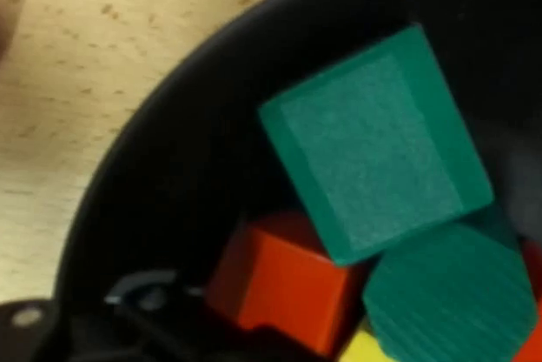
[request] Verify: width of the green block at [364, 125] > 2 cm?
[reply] yes
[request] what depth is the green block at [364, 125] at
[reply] Looks like 12.7 cm.
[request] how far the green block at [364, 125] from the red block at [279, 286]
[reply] Approximately 4.4 cm.
